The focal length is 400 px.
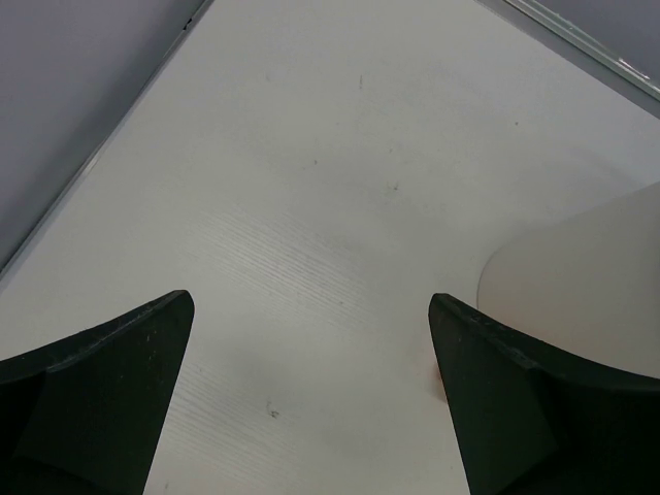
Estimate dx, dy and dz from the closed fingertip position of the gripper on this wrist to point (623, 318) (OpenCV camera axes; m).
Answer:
(0.196, 0.024, 0.106)

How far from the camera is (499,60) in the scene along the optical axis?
510mm

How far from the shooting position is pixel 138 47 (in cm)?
43.6

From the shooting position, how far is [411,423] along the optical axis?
420 mm

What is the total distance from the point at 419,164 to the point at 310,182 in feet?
0.424

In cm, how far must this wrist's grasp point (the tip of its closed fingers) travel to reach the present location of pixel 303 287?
27.6

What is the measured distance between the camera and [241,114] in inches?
17.51

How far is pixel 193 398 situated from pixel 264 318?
103mm

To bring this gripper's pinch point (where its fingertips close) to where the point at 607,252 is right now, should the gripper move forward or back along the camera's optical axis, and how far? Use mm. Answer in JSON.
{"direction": "forward", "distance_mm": 124}

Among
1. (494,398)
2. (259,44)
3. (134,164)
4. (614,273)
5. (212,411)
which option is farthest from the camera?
(259,44)

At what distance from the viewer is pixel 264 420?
0.397m

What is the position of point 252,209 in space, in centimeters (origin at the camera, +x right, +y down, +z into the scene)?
(-7.8, -4.7, 42.9)

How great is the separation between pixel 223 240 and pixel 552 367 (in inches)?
14.76

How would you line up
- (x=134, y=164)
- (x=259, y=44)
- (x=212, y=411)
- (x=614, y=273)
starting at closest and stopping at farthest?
(x=614, y=273)
(x=212, y=411)
(x=134, y=164)
(x=259, y=44)

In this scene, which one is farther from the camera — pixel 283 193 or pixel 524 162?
pixel 524 162

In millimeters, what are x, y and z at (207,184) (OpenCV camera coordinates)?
(-125, -74, 427)

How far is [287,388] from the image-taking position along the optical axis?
0.405 m

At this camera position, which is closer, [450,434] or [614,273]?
[614,273]

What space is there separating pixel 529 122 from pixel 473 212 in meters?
0.148

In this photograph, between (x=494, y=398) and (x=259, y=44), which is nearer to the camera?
(x=494, y=398)

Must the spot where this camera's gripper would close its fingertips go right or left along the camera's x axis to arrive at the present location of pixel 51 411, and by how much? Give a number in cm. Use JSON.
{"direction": "left", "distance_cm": 4.6}

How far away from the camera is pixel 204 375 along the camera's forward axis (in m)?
0.395

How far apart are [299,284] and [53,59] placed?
0.300 meters

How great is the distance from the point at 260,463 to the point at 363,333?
16.3cm

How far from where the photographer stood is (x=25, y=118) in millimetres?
350

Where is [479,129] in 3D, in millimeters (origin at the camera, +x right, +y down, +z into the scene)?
(186, -152, 488)

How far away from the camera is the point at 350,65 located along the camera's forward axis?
47.5 cm
